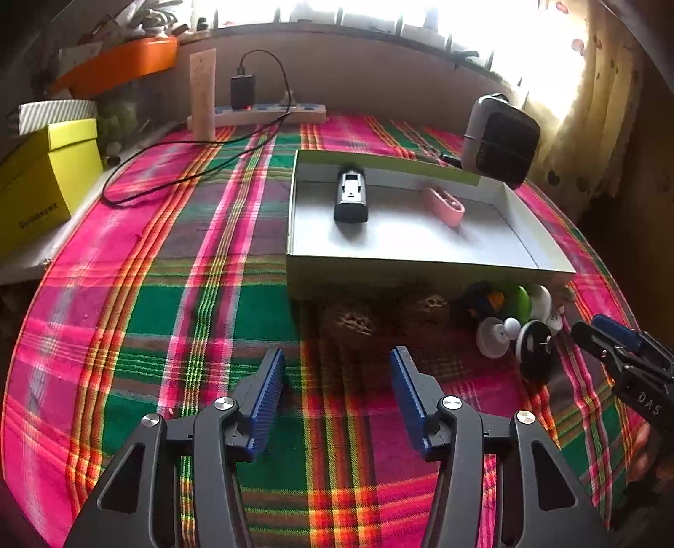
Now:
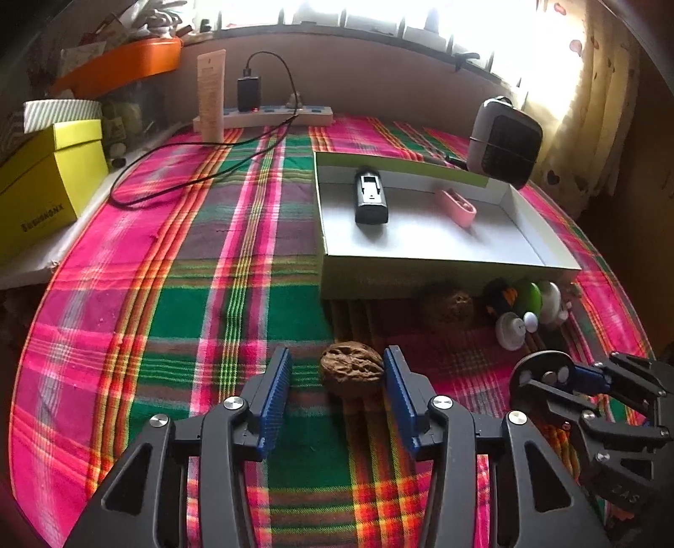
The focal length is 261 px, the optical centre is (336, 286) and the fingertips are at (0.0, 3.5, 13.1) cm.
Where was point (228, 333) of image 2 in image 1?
[197, 331]
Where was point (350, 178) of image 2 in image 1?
[333, 176]
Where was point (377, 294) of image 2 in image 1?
[348, 296]
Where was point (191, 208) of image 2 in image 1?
[176, 206]
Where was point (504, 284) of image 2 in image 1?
[489, 287]
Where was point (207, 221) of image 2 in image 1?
[189, 220]
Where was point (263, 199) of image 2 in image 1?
[245, 198]
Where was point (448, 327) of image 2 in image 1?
[422, 331]
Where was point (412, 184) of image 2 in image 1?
[398, 182]
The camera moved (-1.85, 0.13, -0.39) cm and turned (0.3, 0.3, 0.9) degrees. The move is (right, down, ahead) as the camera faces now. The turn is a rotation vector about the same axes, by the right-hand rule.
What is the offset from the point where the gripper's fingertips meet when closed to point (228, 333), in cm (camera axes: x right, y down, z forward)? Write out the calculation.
Same point in image 1: (197, 331)
Lens distortion: too large to triangulate
Estimated depth ≈ 13.3 cm
Right of the camera ≈ -6.0 cm
Down from the camera ≈ 2.6 cm
From the fingertips = (right, down, depth) - fingertips = (-6.0, 2.6, 13.3) - (0.0, 3.5, 13.1) = (-6.0, -0.9, 0.2) cm
Between the fingers? no
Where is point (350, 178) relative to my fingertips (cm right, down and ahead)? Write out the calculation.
Same point in image 1: (333, 176)
Lens distortion: small
With the camera's turn undone = (333, 176) rotated by (-0.3, -0.3, -0.9) degrees = (330, 178)
Parallax in x = 330 - 350 = -20 px
Pixels from centre = 330 - 336 = -6 px
Depth = (focal length × move right - pixels from centre × move ahead) / parallax = (261 × (-1.85) - (-6) × (-0.39)) / (-20) = (-482.85 - 2.34) / (-20) = -485.19 / (-20) = 24.3 cm
Right of the camera ≈ 1.4 cm
Down from the camera ≈ -10.7 cm
From the fingertips = (right, down, depth) - fingertips = (1.4, -10.7, 24.3) - (0.0, 3.5, 13.1) = (1.4, -14.2, 11.2) cm
Between the fingers? no
